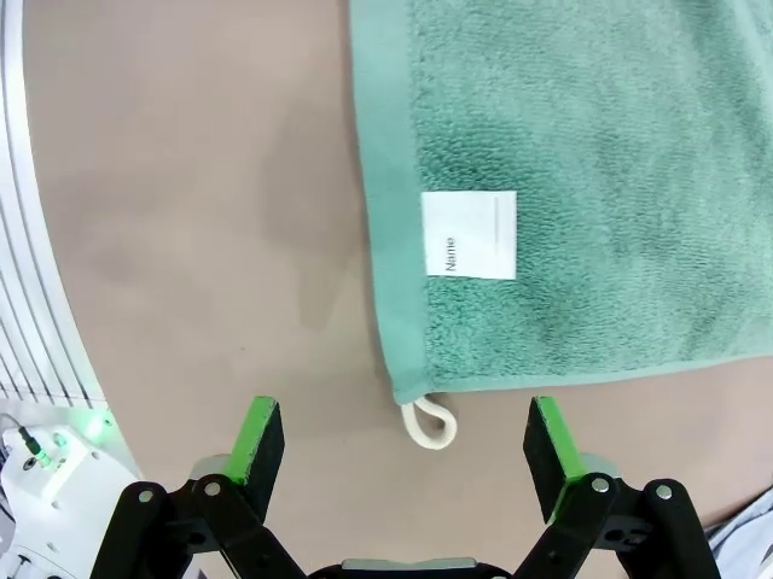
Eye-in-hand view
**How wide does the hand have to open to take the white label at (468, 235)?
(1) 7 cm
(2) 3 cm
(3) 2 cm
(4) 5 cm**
(2) 3 cm

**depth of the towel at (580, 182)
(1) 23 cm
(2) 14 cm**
(2) 14 cm

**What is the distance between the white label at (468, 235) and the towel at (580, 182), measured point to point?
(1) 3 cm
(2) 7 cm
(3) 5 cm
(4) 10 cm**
(3) 5 cm

